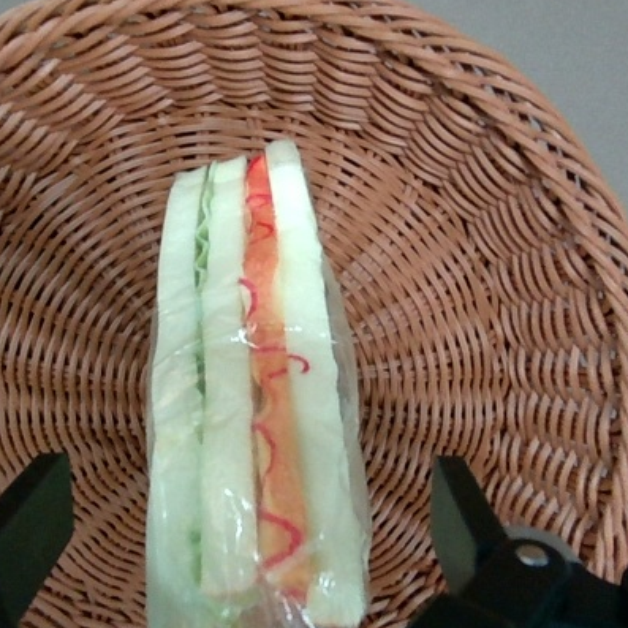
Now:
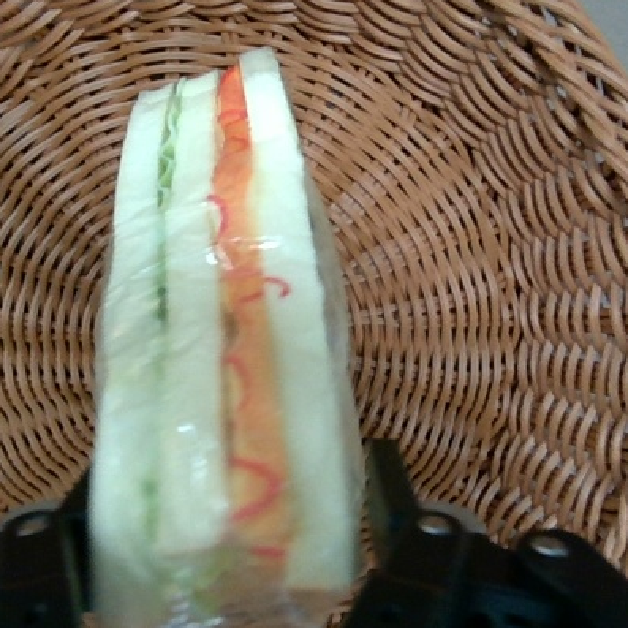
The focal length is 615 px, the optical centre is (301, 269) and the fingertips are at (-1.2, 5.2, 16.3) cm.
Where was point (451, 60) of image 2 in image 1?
[449, 150]
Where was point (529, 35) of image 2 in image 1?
[517, 139]
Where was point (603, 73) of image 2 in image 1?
[580, 172]
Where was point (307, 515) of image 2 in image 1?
[325, 562]
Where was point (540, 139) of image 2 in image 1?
[526, 220]
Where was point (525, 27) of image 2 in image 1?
[514, 133]
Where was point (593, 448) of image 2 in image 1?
[574, 489]
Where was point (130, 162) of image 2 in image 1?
[170, 242]
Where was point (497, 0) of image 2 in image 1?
[490, 110]
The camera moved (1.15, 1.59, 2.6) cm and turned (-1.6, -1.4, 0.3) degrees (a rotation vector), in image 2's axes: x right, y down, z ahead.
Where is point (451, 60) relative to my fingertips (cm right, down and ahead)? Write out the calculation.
In image 1: (449, 150)
Lens distortion: small
With the camera's turn undone = (449, 150) rotated by (1.6, 1.4, -0.3) degrees = (465, 130)
Parallax in y = 130 - 60 = 70 px
Pixels from centre = 130 - 269 = -139 px
Depth = (focal length * move down - pixels from centre * move ahead) / parallax = (615 * 1.59 - (-139) * 2.6) / 70 = (977.85 - (-361.4)) / 70 = 1339.25 / 70 = 19.1 cm
Right of the camera = (x - centre x) * depth / focal length = (451 - 301) * 19.1 / 615 = 4.7 cm
Down from the camera = (y - centre y) * depth / focal length = (60 - 269) * 19.1 / 615 = -6.5 cm
Offset = (right, down, depth) - fingertips = (4.7, -6.5, 19.1) - (-1.2, 5.2, 16.3) = (5.9, -11.7, 2.8) cm
Is that point where the fingertips would close? no
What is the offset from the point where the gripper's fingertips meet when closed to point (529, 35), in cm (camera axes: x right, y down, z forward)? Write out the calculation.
In image 1: (517, 139)
Lens distortion: small
With the camera's turn undone = (517, 139) rotated by (1.6, 1.4, -0.3) degrees = (535, 119)
Parallax in y = 119 - 35 = 84 px
Pixels from centre = 119 - 269 = -150 px
Depth = (focal length * move down - pixels from centre * move ahead) / parallax = (615 * 1.59 - (-150) * 2.6) / 84 = (977.85 - (-390)) / 84 = 1367.85 / 84 = 16.3 cm
Right of the camera = (x - centre x) * depth / focal length = (529 - 301) * 16.3 / 615 = 6.0 cm
Down from the camera = (y - centre y) * depth / focal length = (35 - 269) * 16.3 / 615 = -6.2 cm
Offset = (right, down, depth) - fingertips = (6.0, -6.2, 16.3) - (-1.2, 5.2, 16.3) = (7.2, -11.4, 0.0) cm
Is that point where the fingertips would close? no
